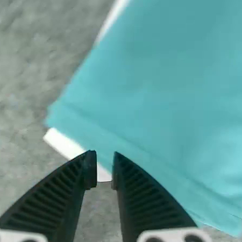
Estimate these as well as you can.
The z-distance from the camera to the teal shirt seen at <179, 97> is 19 cm.
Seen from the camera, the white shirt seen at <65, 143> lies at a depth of 20 cm.
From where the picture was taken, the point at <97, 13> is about 19 cm away.
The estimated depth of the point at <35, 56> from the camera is 20 cm.
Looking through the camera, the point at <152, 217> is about 9 cm away.
